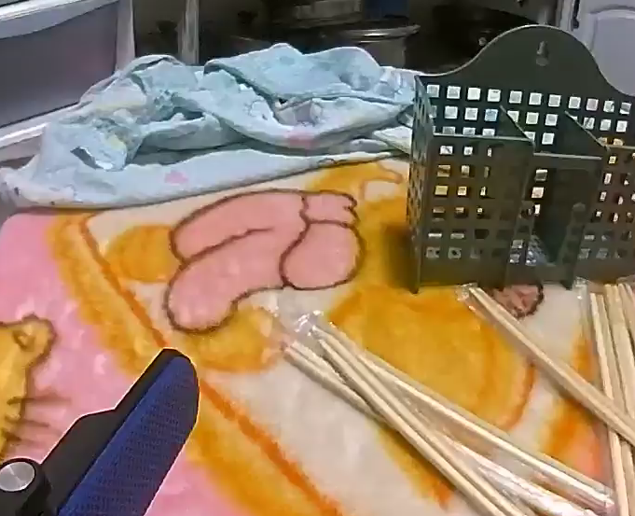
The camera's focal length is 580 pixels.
Is the wooden chopsticks seen at (472, 448) more distant from the camera than 0.43 m?
Answer: No.
Can you measure the crumpled light-blue cloth seen at (201, 130) to pixel (454, 193), in m?
Answer: About 0.270 m.
How far is pixel (421, 495) from where the picture was taken, in m?
Answer: About 0.243 m.
Say whether the crumpled light-blue cloth seen at (201, 130) sits closer to the lens than pixel (520, 445) does.
Answer: No.
Estimate the distance between the camera and pixel (98, 294). Use m.
Answer: About 0.361 m.
distance camera pixel (110, 318)
Use m.
Answer: About 0.343 m.
Roughly how far is pixel (520, 445) from the wooden chopsticks seen at (472, 448) in the actual scene, in m?
Answer: About 0.025 m.
